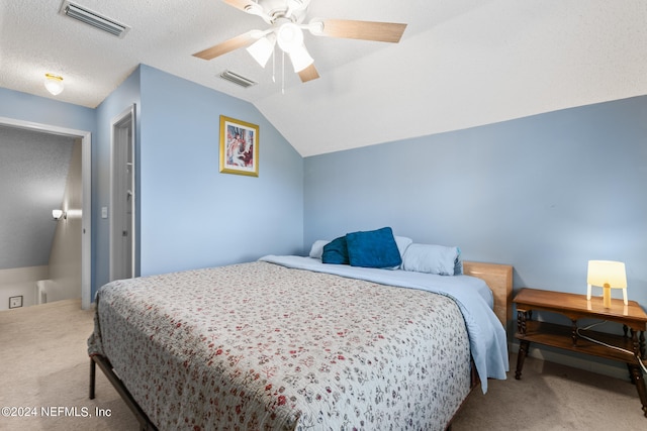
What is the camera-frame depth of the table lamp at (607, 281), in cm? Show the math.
Opposite edges: (607, 260), (607, 307)
True span across the line of sight: about 30.7 cm
Apparent span = 307 - 260 = 47 px
Focal length: about 290 px
Distance from the camera = focal length * true span / apparent span = 290 * 30.7 / 47 = 189.4 cm
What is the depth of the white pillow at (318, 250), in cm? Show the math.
Opposite edges: (322, 240), (313, 258)
True span across the line of sight: about 24.1 cm
Apparent span = sqrt((322 - 313)^2 + (258 - 240)^2) = 20 px
Distance from the camera = focal length * true span / apparent span = 290 * 24.1 / 20 = 349.4 cm
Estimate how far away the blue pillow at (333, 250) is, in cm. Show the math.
Opposite edges: (341, 236), (341, 264)
True span across the line of sight: about 28.1 cm
Apparent span = 264 - 236 = 28 px
Distance from the camera = focal length * true span / apparent span = 290 * 28.1 / 28 = 291.0 cm
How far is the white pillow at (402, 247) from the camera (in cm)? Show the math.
Opposite edges: (401, 236), (401, 255)
True span across the line of sight: about 19.1 cm
Apparent span = 255 - 236 = 19 px
Distance from the camera = focal length * true span / apparent span = 290 * 19.1 / 19 = 291.5 cm
